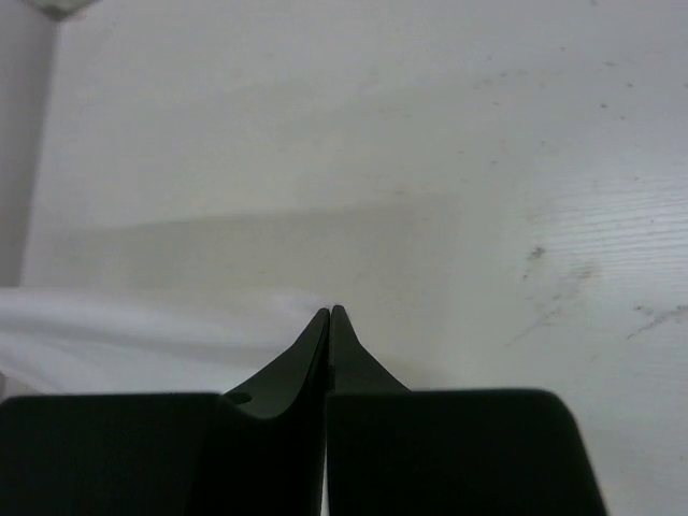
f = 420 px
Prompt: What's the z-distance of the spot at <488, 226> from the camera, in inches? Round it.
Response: 12in

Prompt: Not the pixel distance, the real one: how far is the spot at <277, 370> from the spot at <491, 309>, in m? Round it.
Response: 0.24m

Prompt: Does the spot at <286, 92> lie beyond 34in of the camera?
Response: No

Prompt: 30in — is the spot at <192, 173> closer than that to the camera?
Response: Yes

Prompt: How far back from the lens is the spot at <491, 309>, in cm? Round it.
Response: 30cm

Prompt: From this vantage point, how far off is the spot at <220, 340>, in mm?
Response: 267mm

